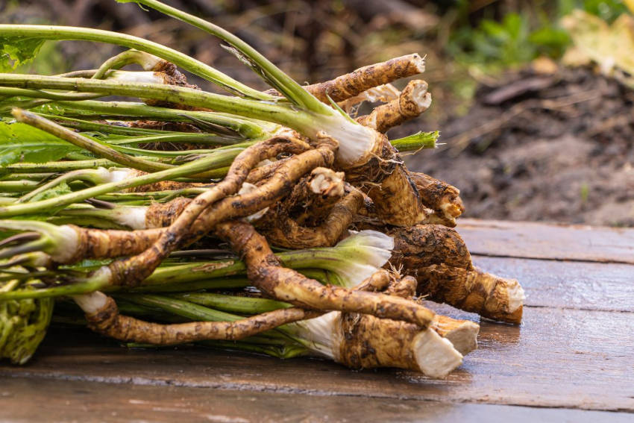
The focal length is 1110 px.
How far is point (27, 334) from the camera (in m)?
0.757
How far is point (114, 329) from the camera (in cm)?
77.2
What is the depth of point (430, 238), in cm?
87.5
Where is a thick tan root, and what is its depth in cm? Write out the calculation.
Position in the image: (186, 330)
Edge pixels: (88, 326), (316, 315)
Size in pixels = sqrt((316 - 88)**2 + (326 - 315)**2) = 228 px
Physical size ~ 16.0 cm
Depth = focal length * physical size / size in pixels = 1110 * 16.0 / 228 = 77.9 cm
